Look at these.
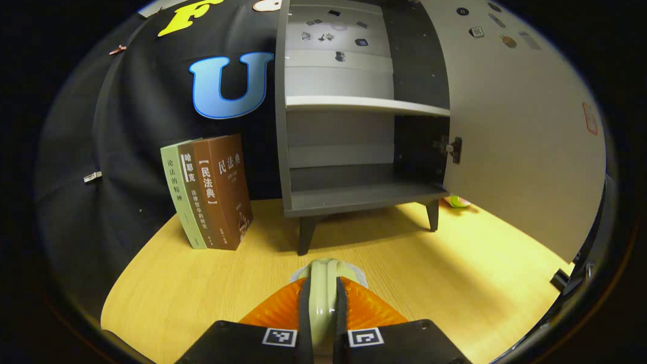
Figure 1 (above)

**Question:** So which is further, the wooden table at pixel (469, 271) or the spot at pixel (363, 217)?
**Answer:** the spot at pixel (363, 217)

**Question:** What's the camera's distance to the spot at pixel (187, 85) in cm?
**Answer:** about 48.4 cm

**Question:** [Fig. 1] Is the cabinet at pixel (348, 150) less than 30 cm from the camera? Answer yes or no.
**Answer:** no

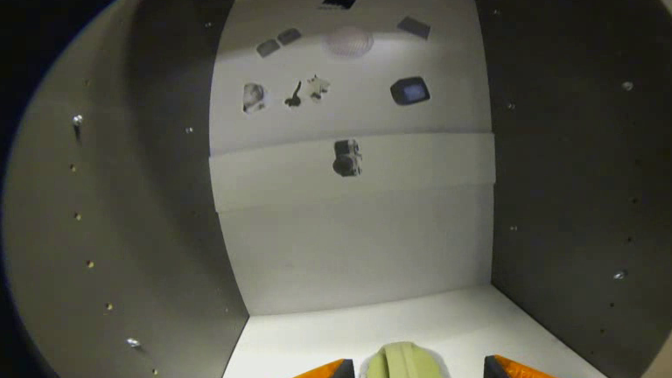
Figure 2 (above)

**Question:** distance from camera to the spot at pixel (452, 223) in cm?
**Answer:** about 32.5 cm

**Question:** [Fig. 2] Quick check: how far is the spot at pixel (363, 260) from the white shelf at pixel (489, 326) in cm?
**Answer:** about 17.6 cm

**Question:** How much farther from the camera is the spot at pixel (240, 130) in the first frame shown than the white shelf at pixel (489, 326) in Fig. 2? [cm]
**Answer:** 36.5 cm

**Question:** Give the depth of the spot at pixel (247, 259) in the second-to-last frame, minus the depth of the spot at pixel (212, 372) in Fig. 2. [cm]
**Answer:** 13.8 cm

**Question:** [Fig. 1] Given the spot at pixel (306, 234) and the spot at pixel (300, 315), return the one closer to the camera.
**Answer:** the spot at pixel (300, 315)

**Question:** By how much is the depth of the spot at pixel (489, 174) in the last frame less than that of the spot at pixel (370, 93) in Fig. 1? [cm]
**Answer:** 23.9 cm

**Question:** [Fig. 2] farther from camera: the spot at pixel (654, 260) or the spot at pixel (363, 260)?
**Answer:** the spot at pixel (363, 260)

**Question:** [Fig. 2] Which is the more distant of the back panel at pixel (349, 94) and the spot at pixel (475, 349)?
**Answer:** the back panel at pixel (349, 94)

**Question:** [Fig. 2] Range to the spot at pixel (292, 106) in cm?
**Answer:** about 32.1 cm

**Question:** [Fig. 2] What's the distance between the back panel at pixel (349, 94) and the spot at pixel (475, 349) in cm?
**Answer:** about 34.7 cm

